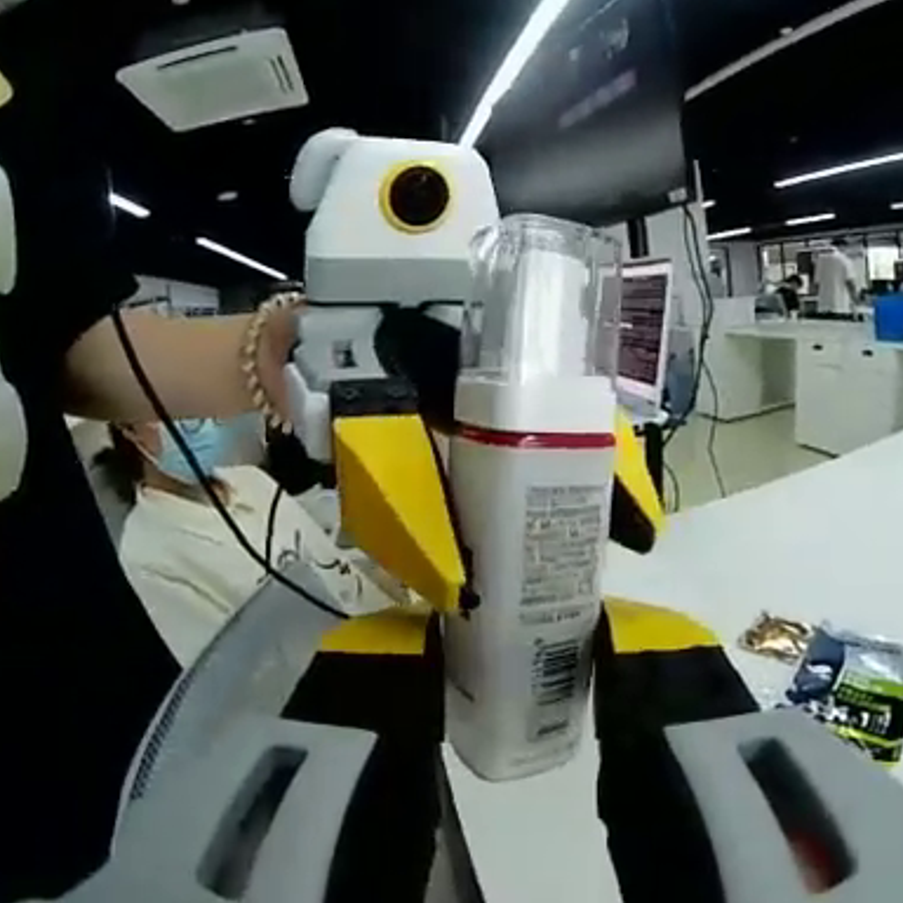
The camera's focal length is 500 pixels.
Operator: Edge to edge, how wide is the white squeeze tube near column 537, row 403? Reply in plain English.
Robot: Something like 3.0cm.
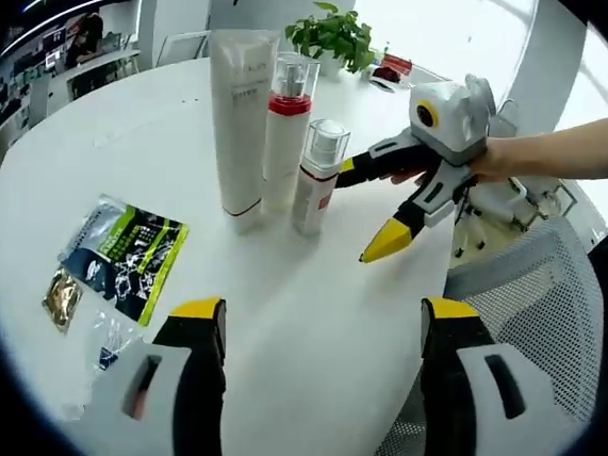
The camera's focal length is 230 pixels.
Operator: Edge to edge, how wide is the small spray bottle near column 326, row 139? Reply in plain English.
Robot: Something like 3.4cm.
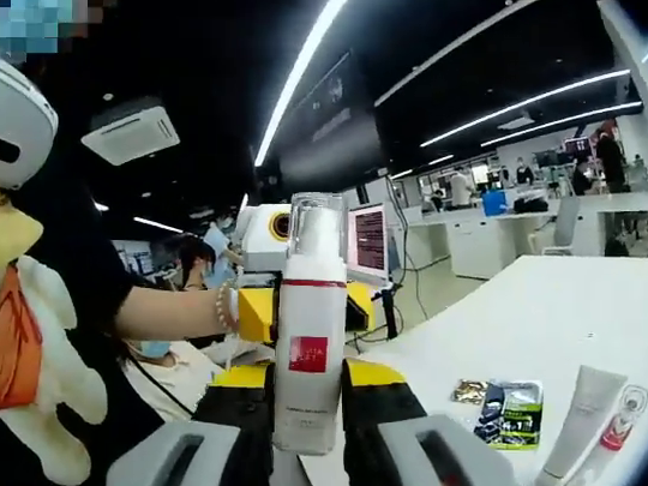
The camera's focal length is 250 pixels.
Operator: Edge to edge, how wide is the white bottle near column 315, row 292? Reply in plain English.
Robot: Something like 2.6cm.
